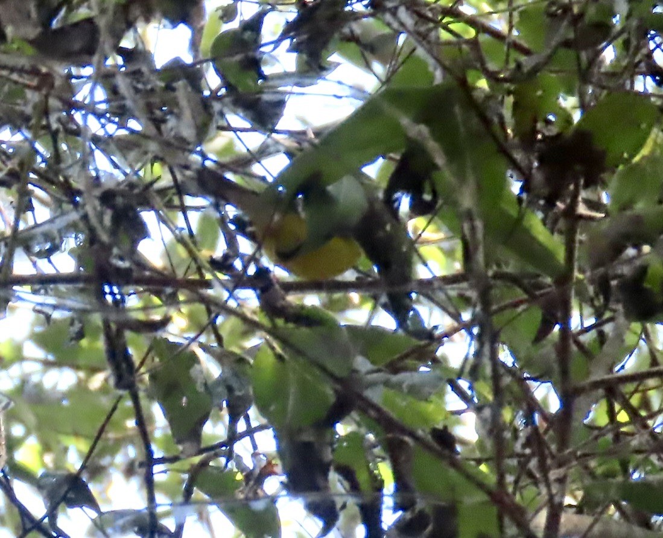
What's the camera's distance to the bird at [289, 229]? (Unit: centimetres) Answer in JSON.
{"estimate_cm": 73.2}
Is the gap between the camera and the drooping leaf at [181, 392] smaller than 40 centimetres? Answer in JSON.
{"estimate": false}
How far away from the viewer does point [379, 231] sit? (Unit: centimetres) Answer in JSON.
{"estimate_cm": 69.1}
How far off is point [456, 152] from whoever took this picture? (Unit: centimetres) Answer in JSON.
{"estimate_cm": 65.9}
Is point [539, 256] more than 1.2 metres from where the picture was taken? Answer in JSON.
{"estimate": false}
